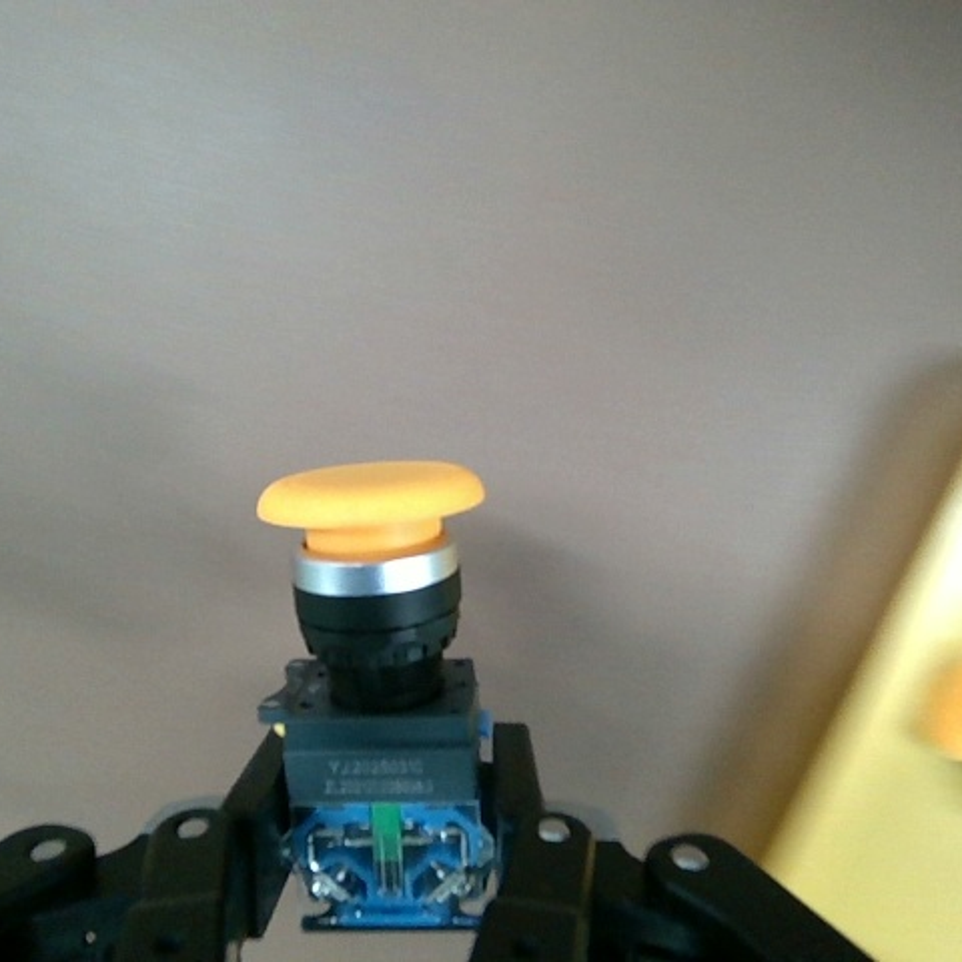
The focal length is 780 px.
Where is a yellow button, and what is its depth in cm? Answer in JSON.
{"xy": [379, 510], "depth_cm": 13.0}
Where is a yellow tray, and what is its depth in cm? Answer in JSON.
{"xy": [900, 842], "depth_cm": 28.3}
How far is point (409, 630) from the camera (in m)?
0.13
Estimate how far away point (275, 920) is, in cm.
27.1
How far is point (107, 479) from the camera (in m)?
0.24
